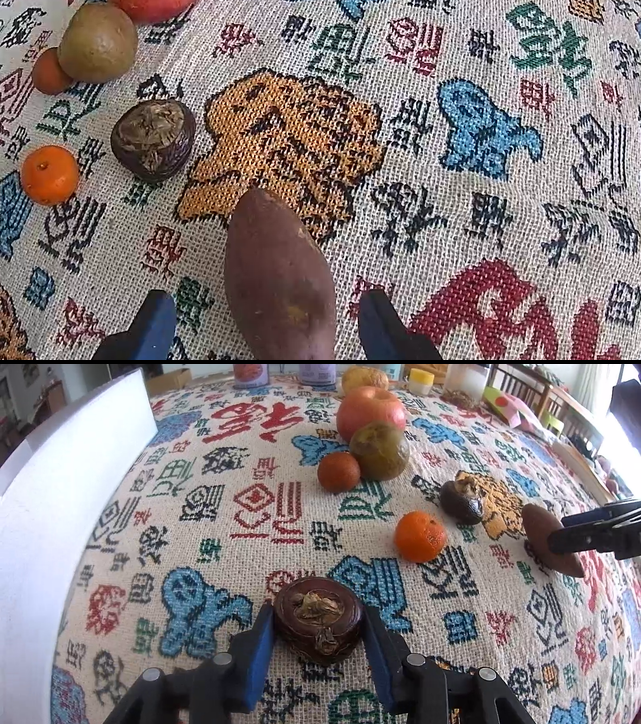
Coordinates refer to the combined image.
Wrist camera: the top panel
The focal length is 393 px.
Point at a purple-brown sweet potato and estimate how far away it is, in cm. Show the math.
Location: (280, 301)
Endpoints: (240, 331), (332, 279)
Apparent size = sqrt((332 - 240)**2 + (331 - 279)**2) = 106 px
Physical size ~ 4.1 cm
Distance = focal length * physical size / apparent size = 393 * 4.1 / 106 = 15.2 cm
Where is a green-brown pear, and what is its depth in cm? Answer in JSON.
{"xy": [101, 42], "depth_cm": 21.4}
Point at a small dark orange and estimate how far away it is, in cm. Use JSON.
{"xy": [50, 72], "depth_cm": 23.0}
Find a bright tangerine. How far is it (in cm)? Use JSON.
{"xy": [50, 174], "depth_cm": 20.5}
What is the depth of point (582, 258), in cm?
15.0
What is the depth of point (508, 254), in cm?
16.1
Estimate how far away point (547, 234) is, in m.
0.159
